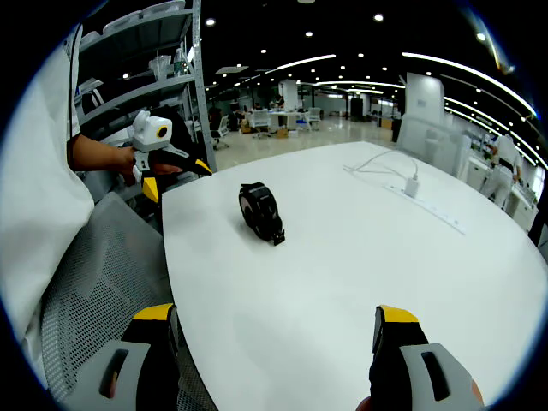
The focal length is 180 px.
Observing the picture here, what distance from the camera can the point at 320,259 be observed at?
26.5 cm

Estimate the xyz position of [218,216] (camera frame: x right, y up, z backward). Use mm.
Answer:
(-124, 2, -379)

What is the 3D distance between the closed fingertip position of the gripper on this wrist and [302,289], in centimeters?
11.1

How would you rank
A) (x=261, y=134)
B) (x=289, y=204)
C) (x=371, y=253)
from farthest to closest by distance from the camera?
1. (x=261, y=134)
2. (x=289, y=204)
3. (x=371, y=253)

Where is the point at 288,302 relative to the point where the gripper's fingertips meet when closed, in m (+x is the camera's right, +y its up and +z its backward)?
(0.011, -0.047, -0.088)

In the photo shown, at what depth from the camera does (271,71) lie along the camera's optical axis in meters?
4.236

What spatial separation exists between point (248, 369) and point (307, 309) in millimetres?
104

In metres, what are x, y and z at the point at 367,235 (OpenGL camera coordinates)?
(0.165, -0.033, -0.297)

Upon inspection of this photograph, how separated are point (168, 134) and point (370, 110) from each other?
19.872 ft

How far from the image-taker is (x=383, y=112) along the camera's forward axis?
4038 millimetres

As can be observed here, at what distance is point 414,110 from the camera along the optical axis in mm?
2465

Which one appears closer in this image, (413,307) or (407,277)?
(413,307)

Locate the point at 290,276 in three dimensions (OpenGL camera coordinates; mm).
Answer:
(20, -83, -246)

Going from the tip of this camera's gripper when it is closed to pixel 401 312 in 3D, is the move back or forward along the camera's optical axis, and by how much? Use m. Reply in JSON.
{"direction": "back", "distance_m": 0.047}

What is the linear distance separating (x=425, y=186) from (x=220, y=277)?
2.079 feet

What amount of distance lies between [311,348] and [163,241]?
1.223 ft

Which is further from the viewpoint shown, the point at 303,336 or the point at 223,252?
the point at 223,252

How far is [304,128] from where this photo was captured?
4220 millimetres

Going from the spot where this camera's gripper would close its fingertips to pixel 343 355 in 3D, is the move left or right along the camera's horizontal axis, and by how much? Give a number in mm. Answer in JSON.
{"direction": "right", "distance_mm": 71}

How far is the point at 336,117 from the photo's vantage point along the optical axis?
4.830 meters

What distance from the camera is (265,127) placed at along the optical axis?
4.264m

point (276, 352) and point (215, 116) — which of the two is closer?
point (276, 352)

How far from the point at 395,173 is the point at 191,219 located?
630mm

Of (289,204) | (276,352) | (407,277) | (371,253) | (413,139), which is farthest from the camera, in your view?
(413,139)

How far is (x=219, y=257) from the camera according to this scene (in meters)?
0.281

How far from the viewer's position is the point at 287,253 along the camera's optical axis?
280mm

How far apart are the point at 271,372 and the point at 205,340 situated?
87 mm
